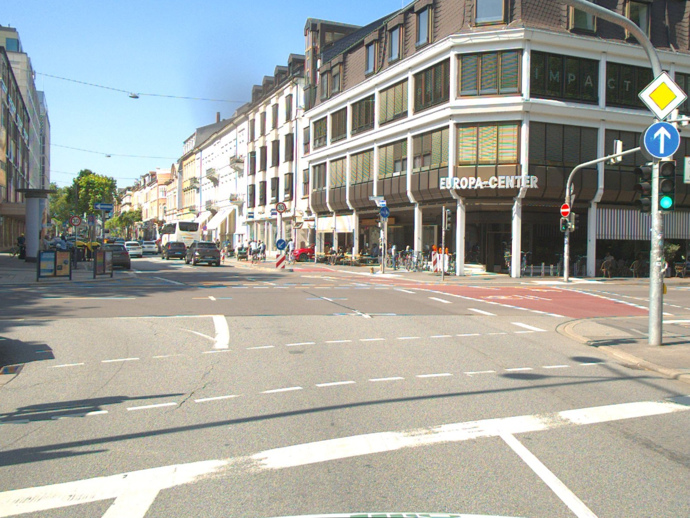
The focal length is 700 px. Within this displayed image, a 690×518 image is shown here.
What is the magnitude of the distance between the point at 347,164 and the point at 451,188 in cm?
1414

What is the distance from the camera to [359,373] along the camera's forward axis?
28.7ft

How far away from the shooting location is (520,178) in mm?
33164

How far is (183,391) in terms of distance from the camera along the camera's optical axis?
7.77 meters

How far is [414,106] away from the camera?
128 ft

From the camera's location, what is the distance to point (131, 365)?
941cm

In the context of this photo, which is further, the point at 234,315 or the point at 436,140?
the point at 436,140

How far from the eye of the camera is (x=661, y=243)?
123 ft

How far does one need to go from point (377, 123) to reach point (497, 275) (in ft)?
45.6

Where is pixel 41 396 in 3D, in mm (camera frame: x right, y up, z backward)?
(-3322, -1430, -7749)

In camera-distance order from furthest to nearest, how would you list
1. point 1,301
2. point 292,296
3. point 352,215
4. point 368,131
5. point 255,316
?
point 352,215 > point 368,131 > point 292,296 > point 1,301 > point 255,316

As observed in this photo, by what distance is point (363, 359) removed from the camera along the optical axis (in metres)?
9.74

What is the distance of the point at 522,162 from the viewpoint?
3336cm

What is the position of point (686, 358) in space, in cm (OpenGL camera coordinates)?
(508, -141, -1020)

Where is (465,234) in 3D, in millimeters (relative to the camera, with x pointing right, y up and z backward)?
(7531, 1462, -43067)

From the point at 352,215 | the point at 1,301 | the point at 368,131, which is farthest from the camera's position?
the point at 352,215

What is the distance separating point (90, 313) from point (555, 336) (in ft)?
31.6

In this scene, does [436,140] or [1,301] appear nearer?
[1,301]

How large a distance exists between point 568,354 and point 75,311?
417 inches

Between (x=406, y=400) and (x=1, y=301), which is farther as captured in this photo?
(x=1, y=301)

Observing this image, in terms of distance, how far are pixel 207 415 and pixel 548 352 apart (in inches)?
241

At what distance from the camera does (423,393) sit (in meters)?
7.57

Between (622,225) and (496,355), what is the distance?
2827 cm
